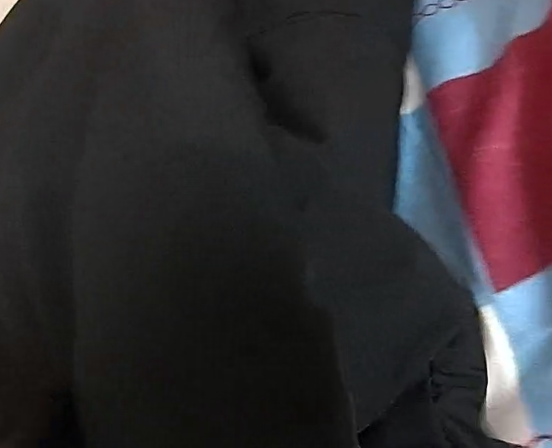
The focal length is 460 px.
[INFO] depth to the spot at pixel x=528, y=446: 3.2 in
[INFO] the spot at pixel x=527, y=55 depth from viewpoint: 4.5 in
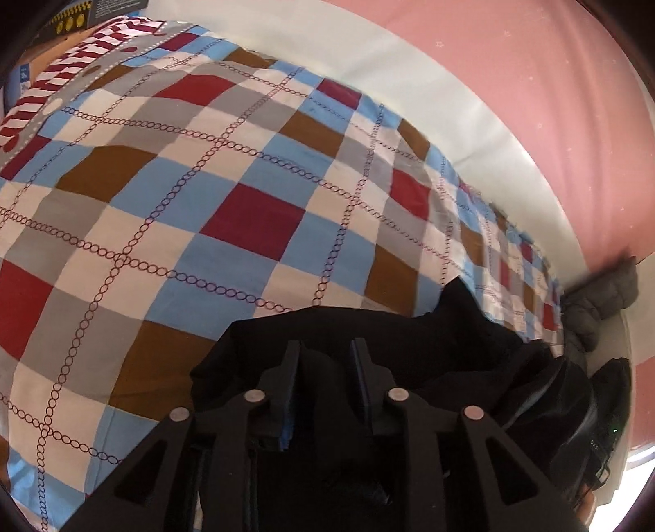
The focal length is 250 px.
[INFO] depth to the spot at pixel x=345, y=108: 12.2 in
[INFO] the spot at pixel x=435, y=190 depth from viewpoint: 14.1 in
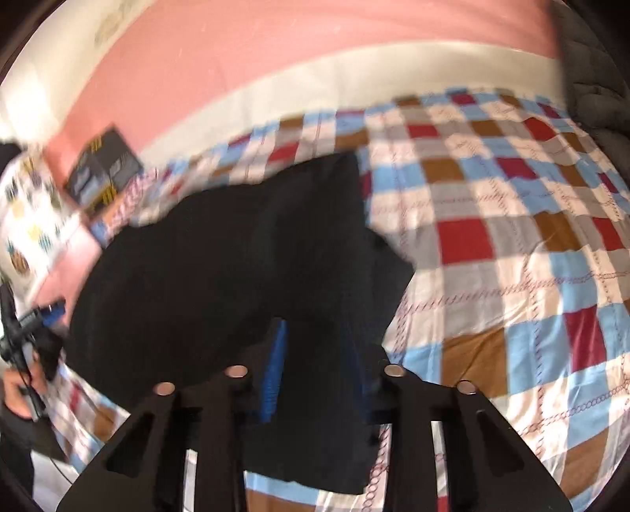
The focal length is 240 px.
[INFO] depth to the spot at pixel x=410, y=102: 18.3 in
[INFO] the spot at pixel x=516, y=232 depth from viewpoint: 8.8 in
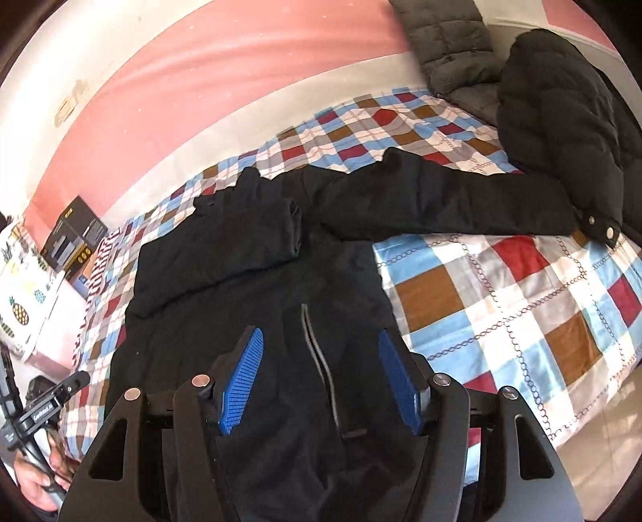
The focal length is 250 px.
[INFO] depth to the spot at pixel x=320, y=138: 26.8 in
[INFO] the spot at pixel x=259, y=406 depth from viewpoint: 8.9 in
